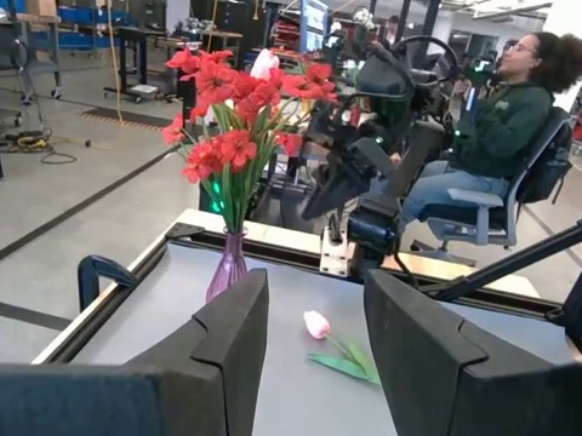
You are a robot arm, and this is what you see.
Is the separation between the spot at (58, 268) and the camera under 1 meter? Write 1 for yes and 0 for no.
0
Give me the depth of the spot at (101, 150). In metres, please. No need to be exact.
Close to 3.6 meters.
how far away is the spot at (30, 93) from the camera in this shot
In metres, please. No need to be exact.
4.1 meters or so.
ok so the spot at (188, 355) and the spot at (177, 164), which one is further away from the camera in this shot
The spot at (177, 164), I'd say.
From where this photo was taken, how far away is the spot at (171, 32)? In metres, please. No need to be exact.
Looks like 5.3 meters.
